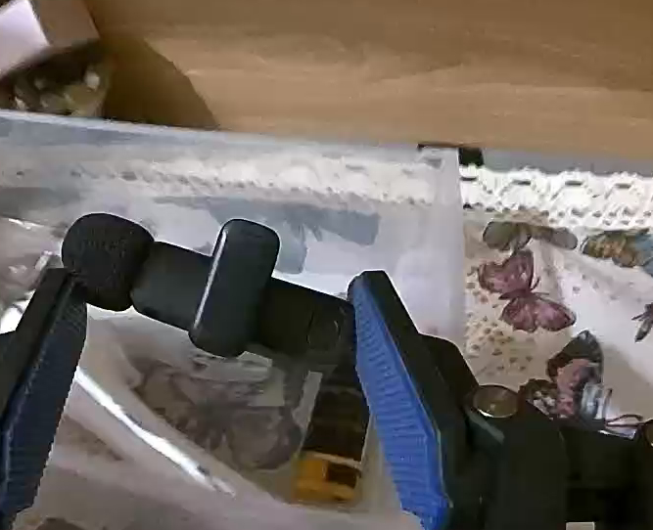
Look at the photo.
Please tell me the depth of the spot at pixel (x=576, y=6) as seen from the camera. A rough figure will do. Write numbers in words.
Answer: three hundred twenty-four millimetres
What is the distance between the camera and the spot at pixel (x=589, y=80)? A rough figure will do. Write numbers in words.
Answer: three hundred fifty-eight millimetres
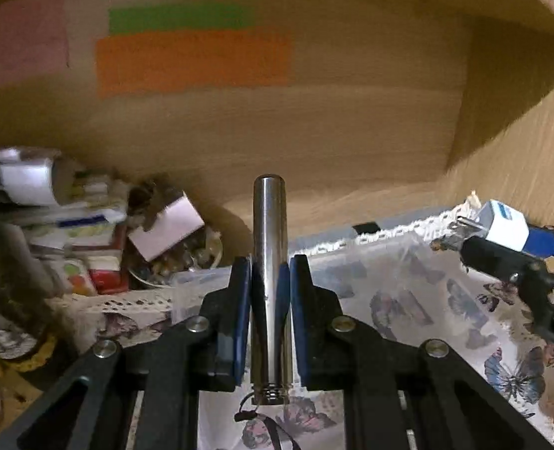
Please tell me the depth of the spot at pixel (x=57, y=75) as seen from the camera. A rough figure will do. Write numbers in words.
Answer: two hundred sixteen millimetres
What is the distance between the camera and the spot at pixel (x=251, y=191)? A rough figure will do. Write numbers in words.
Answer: three hundred seventy-eight millimetres
